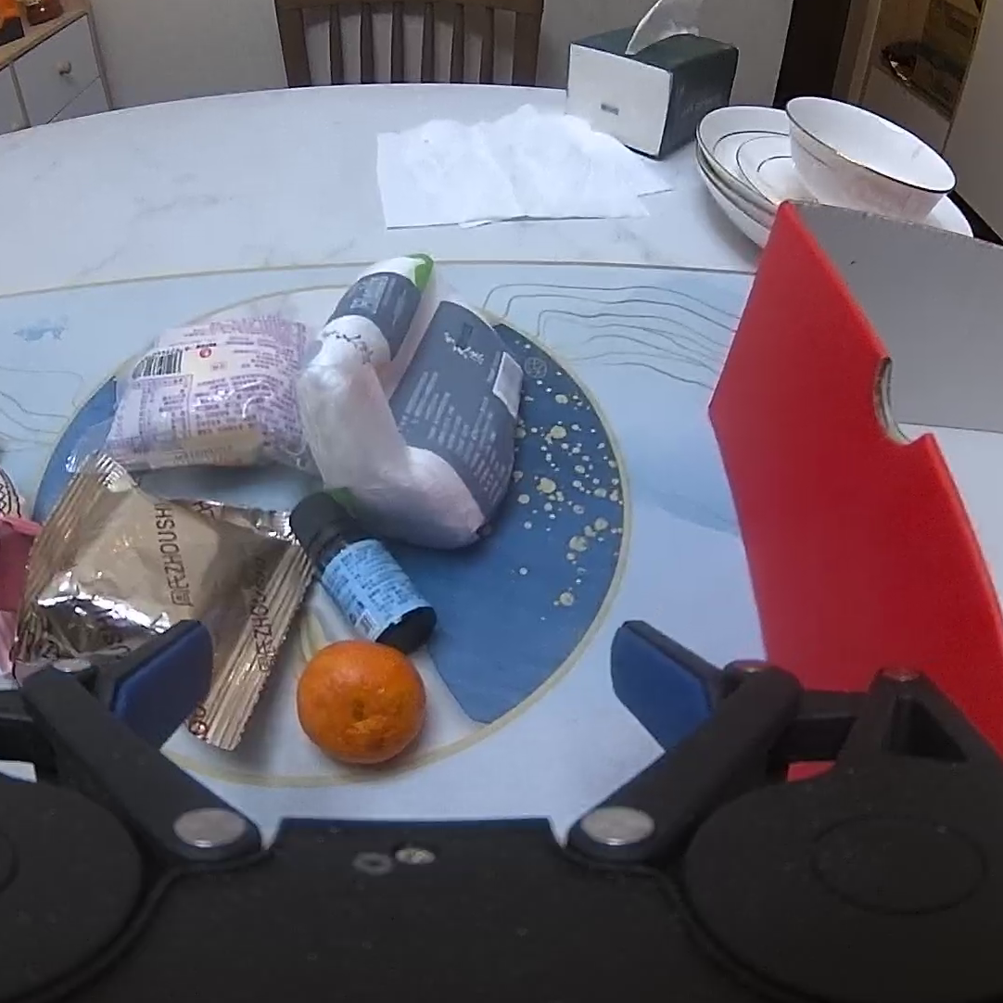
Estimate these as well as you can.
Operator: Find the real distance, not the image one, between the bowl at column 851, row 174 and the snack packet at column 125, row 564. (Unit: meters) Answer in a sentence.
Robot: The distance from the bowl at column 851, row 174 to the snack packet at column 125, row 564 is 0.392 m.
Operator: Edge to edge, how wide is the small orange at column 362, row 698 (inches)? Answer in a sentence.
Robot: Side to side, the width of the small orange at column 362, row 698 is about 1.4 in.
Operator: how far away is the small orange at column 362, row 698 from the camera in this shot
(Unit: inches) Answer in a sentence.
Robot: The small orange at column 362, row 698 has a depth from the camera of 7.2 in.
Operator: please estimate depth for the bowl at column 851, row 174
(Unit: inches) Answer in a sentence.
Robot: From the lens, the bowl at column 851, row 174 is about 11.7 in away.
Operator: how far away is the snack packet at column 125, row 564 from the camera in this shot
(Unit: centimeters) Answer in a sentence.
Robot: From where the picture was taken, the snack packet at column 125, row 564 is about 20.1 cm away.
